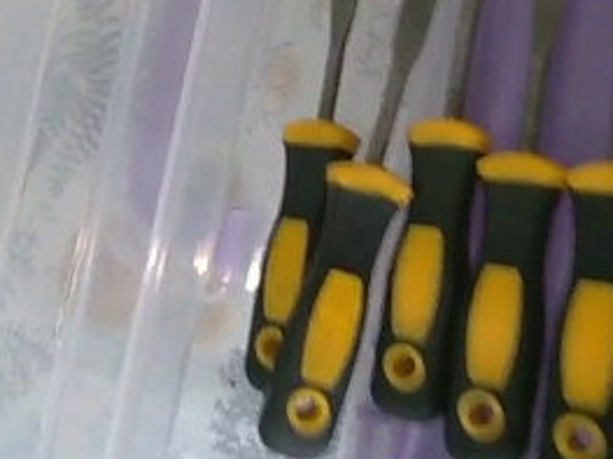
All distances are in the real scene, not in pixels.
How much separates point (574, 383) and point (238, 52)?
0.594 ft

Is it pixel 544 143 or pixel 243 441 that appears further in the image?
pixel 243 441

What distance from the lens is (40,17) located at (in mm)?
201

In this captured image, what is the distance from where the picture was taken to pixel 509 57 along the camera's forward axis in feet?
0.63

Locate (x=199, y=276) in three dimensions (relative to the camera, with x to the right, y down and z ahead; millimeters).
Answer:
(-37, 16, 311)

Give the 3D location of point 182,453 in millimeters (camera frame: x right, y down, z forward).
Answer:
(-42, 75, 309)

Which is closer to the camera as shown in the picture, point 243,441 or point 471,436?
point 471,436

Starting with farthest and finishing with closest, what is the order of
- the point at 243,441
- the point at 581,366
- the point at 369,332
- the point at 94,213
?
the point at 94,213, the point at 243,441, the point at 369,332, the point at 581,366

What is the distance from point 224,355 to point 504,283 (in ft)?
0.48

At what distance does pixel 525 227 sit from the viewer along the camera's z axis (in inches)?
7.00

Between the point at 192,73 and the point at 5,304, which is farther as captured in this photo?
the point at 5,304

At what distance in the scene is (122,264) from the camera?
32.6 cm

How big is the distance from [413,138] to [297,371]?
0.05m

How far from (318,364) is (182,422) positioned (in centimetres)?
13.9

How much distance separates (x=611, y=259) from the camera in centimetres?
17.0

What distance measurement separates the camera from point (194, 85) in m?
0.32

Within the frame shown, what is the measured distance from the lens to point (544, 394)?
0.570 feet

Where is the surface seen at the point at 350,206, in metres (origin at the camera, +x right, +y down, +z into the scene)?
(0.009, -0.005, 0.191)

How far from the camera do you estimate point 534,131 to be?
184 millimetres

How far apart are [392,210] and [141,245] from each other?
15.7 cm

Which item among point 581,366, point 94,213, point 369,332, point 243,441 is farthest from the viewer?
point 94,213

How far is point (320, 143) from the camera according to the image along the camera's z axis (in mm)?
199

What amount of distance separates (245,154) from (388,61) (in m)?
0.10
